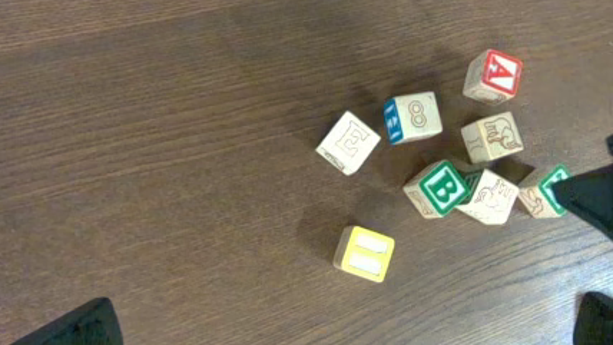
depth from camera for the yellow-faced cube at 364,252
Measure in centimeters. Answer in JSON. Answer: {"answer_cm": 30.7}
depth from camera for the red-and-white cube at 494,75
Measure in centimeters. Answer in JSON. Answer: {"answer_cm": 33.6}
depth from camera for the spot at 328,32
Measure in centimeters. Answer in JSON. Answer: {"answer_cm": 35.6}
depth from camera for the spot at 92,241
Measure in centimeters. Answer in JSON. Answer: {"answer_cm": 31.6}
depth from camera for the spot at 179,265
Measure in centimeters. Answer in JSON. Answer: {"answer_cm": 32.0}
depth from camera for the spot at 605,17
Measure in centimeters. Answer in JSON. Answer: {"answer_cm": 39.4}
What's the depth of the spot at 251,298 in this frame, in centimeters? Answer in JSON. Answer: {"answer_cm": 32.3}
